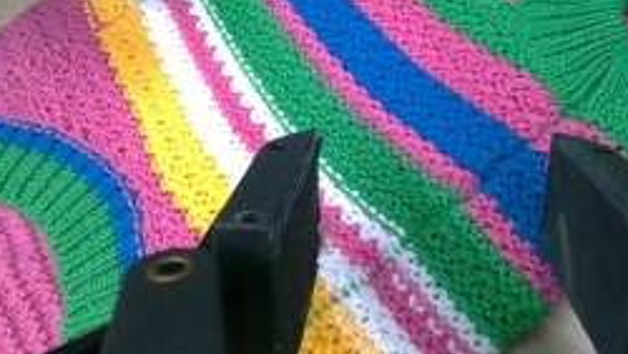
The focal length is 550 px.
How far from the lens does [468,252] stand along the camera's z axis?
0.113 m

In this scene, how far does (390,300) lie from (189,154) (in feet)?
0.209

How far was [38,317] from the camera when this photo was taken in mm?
144

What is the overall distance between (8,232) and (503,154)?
13.1cm

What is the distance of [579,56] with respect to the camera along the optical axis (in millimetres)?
116

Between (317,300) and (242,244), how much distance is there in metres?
0.051

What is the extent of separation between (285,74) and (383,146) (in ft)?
0.115

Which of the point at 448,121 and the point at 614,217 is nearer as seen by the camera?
the point at 614,217

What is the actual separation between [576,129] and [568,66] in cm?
1.5

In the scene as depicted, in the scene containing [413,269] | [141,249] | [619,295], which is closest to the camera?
[619,295]

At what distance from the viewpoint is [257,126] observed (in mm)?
140

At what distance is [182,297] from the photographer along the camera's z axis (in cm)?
6.6

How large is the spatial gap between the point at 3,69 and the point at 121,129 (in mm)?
49

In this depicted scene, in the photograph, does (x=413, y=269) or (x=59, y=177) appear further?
(x=59, y=177)

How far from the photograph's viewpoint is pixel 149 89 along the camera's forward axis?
0.155 meters

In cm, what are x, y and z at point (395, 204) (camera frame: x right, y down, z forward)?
(1.8, 0.6, 12.0)

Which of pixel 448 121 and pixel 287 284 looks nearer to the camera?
pixel 287 284

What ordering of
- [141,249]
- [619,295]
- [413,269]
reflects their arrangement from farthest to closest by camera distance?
[141,249]
[413,269]
[619,295]

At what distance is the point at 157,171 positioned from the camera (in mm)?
145

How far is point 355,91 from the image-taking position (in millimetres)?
134

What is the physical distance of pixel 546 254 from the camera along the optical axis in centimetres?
10.7

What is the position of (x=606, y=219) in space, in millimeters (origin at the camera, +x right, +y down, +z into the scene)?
(40, 6, 70)

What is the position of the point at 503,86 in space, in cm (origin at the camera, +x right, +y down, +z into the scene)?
(4.4, -2.1, 12.0)
